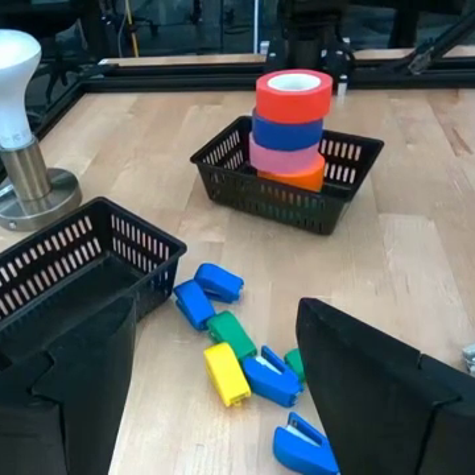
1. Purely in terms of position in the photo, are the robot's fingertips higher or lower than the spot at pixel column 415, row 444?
The robot's fingertips are higher in the photo.
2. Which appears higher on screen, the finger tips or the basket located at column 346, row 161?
In the picture, the basket located at column 346, row 161 appears higher than the finger tips.
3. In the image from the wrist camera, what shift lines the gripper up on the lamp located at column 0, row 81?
Lining the jaws up with the lamp located at column 0, row 81 requires a translation of 16 centimetres left and 6 centimetres up.
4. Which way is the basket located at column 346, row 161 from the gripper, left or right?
Compared with the jaws, the basket located at column 346, row 161 is off to the right.
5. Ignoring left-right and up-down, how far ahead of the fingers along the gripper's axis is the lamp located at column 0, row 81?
The gripper's remaining advance to be level with the lamp located at column 0, row 81 is 30 centimetres.
